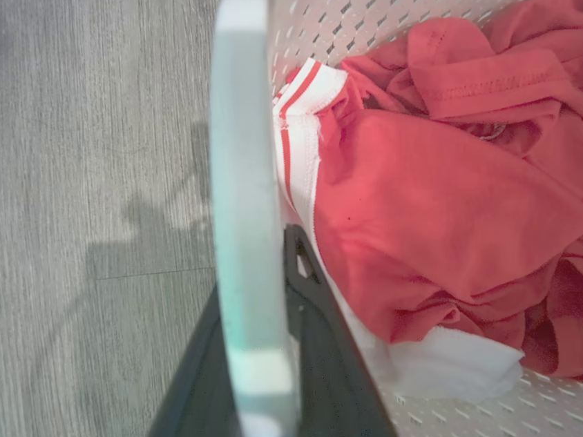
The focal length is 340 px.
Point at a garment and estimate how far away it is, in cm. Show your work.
Location: (479, 190)
Edge pixels: (493, 20), (533, 369)
Size in pixels = sqrt((533 - 493)**2 + (369 - 20)**2) = 351 px
Actual size ~ 18.5 cm
Depth = focal length * actual size / size in pixels = 340 * 18.5 / 351 = 17.9 cm
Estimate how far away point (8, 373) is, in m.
0.209
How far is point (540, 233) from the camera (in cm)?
16.4
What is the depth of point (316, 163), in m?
0.146
